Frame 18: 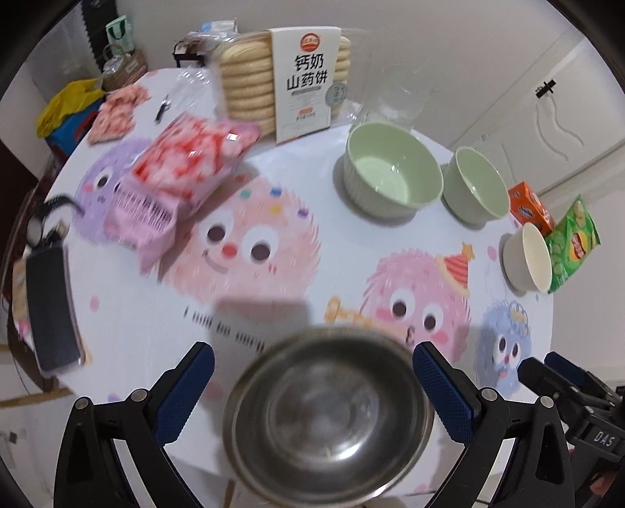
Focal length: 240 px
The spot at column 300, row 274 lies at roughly twenty-four centimetres from the camera.
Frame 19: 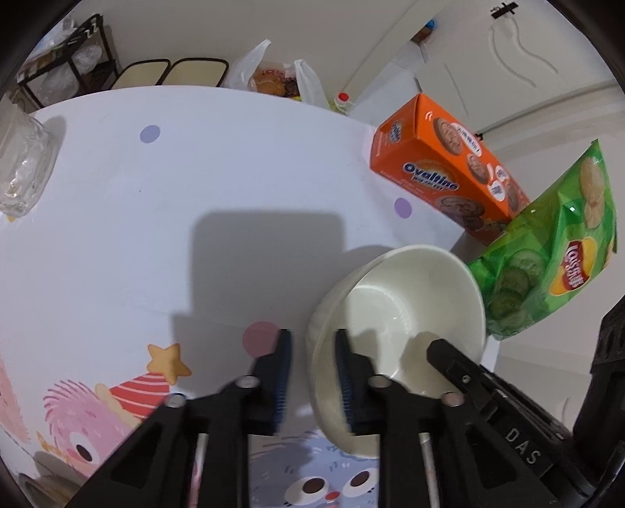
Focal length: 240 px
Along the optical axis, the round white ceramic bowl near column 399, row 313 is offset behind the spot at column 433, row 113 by five centimetres.
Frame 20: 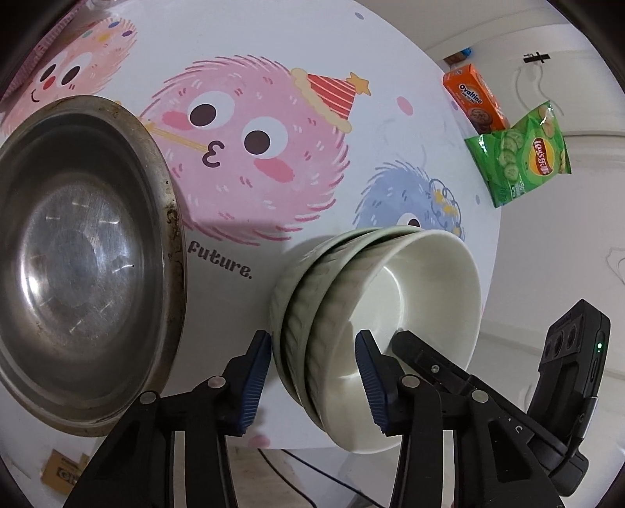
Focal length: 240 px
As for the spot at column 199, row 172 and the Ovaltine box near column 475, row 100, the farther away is the Ovaltine box near column 475, row 100.
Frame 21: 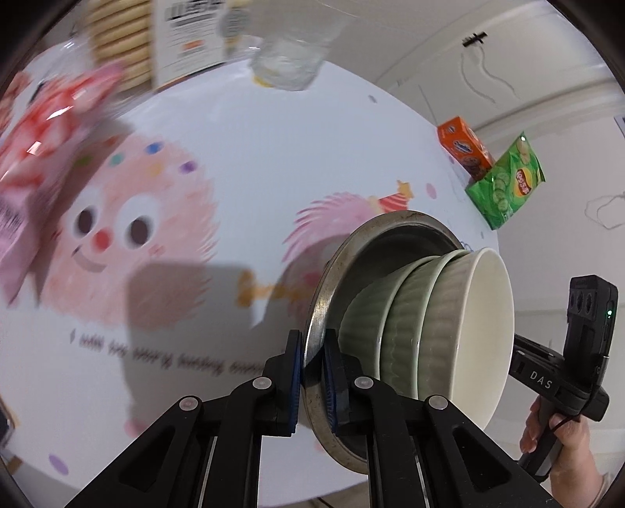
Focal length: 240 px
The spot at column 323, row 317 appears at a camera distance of eleven centimetres.
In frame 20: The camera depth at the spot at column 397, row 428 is six centimetres.
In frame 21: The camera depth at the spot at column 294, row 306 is nineteen centimetres.
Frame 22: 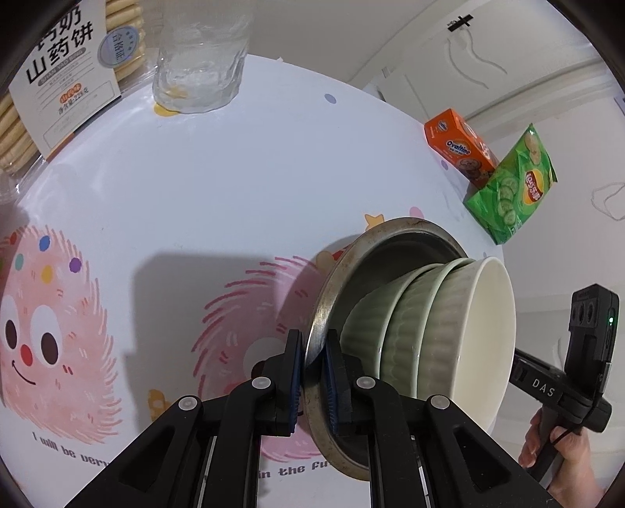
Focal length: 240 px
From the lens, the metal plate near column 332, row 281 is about eleven centimetres away.
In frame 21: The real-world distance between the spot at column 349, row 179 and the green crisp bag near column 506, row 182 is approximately thirty-three centimetres.
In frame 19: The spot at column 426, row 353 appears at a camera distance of fifteen centimetres.
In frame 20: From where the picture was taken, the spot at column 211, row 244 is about fourteen centimetres away.
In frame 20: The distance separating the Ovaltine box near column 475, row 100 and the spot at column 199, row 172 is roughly thirty-eight centimetres.
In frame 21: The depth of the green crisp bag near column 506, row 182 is thirty centimetres.
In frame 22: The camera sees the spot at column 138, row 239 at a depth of twelve centimetres.
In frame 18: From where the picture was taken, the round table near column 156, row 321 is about twenty centimetres away.
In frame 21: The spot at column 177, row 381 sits fourteen centimetres from the camera.
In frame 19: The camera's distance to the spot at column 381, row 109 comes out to one hundred two centimetres.
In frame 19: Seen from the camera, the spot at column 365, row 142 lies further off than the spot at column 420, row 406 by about nine centimetres.
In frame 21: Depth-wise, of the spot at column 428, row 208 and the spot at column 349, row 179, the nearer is the spot at column 349, row 179.
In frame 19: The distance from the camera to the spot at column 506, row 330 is fifteen centimetres.
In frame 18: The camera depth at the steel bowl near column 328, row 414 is twenty-one centimetres.
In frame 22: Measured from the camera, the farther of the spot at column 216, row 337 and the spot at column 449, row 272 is the spot at column 216, row 337.
